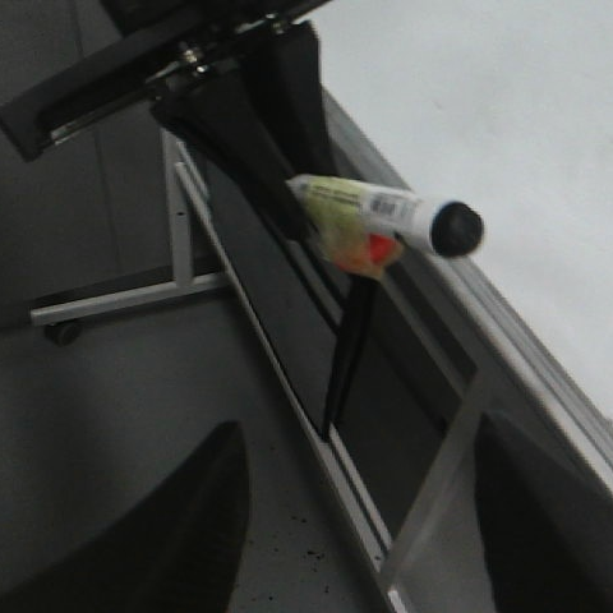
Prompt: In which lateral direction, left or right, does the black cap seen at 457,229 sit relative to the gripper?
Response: right

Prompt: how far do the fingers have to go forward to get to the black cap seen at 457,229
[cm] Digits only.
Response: 7.9

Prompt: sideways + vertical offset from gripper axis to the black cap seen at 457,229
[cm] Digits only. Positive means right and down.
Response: (2.8, -2.4)

